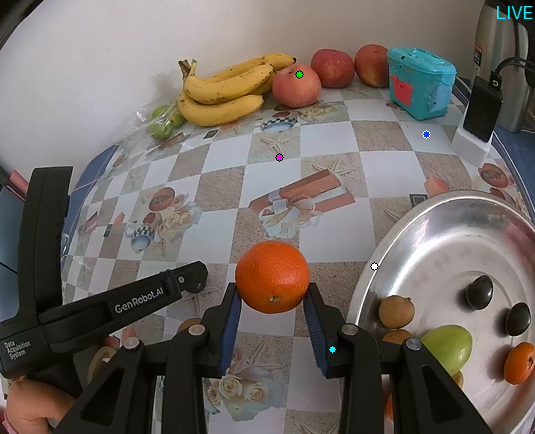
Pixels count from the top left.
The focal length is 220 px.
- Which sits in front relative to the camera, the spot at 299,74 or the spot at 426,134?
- the spot at 426,134
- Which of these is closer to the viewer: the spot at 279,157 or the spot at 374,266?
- the spot at 374,266
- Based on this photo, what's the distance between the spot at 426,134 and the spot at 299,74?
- 18.6 cm
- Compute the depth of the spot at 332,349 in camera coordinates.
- 6.6 cm
